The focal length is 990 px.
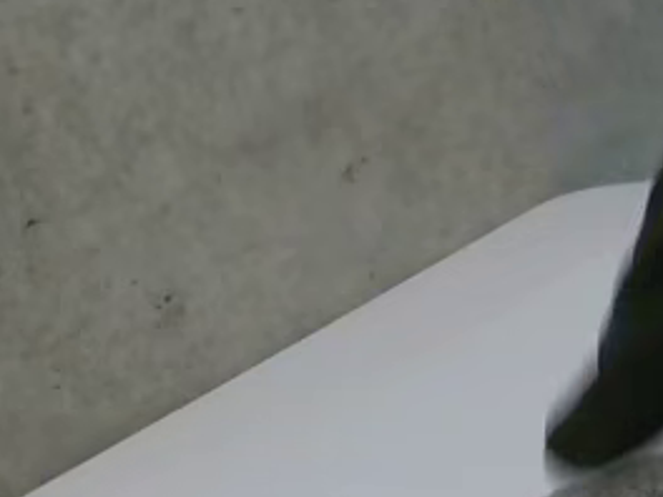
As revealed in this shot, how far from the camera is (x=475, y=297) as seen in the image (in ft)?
2.406

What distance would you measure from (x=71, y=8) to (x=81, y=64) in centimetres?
4.0

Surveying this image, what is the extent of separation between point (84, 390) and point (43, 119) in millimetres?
190

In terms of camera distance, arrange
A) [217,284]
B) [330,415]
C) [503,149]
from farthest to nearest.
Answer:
[503,149]
[217,284]
[330,415]

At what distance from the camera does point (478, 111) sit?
3.017ft

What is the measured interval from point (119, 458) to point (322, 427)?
0.153 m

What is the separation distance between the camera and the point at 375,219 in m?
0.840

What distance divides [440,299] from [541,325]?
0.460 feet

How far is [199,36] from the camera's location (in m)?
0.741

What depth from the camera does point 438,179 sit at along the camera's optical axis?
88.5 cm

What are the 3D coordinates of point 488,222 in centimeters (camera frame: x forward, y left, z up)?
(92.2, -14.1, 2.5)

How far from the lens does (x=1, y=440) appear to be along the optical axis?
63.5cm

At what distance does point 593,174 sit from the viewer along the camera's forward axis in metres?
1.014

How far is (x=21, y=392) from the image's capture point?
25.38 inches

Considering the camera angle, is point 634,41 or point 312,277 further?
point 634,41

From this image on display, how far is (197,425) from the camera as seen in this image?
66.0 cm

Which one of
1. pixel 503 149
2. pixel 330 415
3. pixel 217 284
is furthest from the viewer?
pixel 503 149

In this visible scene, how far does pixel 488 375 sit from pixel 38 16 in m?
0.382

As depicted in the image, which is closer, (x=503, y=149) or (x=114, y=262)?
(x=114, y=262)

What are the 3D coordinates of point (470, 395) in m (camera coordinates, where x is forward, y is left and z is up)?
(0.552, -0.075, -0.080)

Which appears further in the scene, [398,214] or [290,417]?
[398,214]

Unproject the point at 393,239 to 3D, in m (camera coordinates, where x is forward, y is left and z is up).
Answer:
(0.851, -0.051, 0.008)

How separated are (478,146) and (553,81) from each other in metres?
0.128
